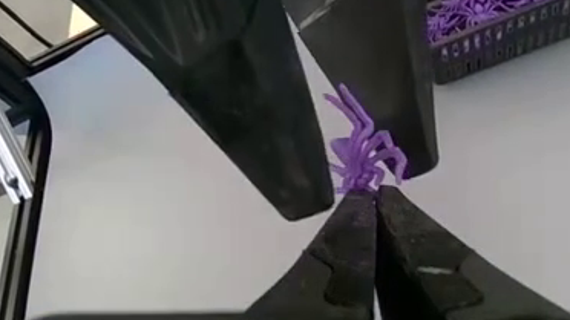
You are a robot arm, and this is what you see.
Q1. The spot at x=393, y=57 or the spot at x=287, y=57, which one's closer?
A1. The spot at x=287, y=57.

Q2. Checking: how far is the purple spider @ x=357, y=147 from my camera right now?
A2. 10.9 centimeters.

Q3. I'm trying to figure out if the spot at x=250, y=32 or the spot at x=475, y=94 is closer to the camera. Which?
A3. The spot at x=250, y=32.

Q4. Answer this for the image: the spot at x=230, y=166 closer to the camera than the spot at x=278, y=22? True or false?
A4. False.

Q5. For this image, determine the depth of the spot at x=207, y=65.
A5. 11.5 centimeters.

